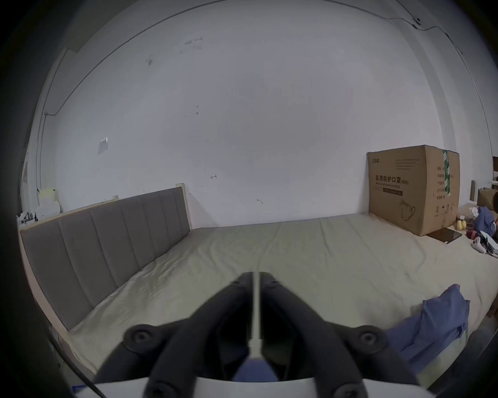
Report the depth value at the surface at (368,176).
=> 1.049 m
Let me know the depth of the surface at (238,138).
=> 1.126 m
Tell me how far into the scene the surface at (236,230) sits, measured from the camera.
=> 1.093 m
Please compute the straight-line distance between the surface at (241,247) and the surface at (236,230).
=> 0.294 m
Depth reading at the surface at (241,247)?
=> 0.805 m
Is distance camera to the surface at (243,179) smaller than 0.65 m?
=> No
Looking at this photo, what's the depth of the surface at (286,191)?
=> 1.150 m
